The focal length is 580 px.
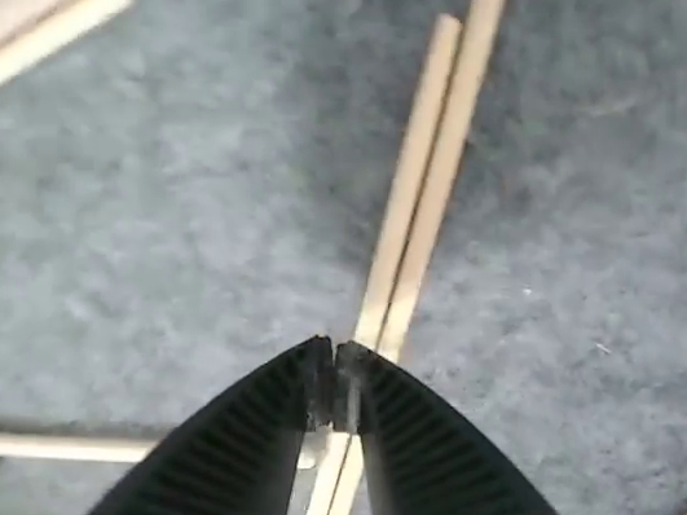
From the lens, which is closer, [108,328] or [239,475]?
[239,475]

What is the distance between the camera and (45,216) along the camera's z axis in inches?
5.95

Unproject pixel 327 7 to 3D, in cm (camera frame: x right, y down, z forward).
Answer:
(-0.3, -5.2, 12.3)

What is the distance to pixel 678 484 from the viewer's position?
0.14 m

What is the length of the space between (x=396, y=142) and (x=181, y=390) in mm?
88

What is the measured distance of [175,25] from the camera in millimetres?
130

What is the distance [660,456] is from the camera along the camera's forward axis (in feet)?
0.47

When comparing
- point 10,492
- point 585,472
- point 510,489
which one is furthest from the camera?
point 10,492

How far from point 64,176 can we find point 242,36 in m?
0.06

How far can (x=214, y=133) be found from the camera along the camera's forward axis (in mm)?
137

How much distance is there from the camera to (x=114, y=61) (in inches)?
5.32

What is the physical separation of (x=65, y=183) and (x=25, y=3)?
0.04 m

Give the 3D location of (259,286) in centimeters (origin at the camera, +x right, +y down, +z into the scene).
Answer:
(-2.1, 0.7, 14.7)

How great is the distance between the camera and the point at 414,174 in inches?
5.16

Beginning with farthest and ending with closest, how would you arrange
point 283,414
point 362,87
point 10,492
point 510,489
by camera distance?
1. point 10,492
2. point 362,87
3. point 283,414
4. point 510,489

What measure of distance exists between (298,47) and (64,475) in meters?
0.14

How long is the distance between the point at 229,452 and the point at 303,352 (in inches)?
1.20

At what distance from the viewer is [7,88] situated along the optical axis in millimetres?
142

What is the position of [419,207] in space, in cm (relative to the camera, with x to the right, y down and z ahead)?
(1.8, -1.1, 13.3)

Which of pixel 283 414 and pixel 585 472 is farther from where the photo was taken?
pixel 585 472

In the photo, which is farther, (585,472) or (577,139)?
(585,472)

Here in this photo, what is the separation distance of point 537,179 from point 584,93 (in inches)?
0.78

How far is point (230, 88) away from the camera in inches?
5.21
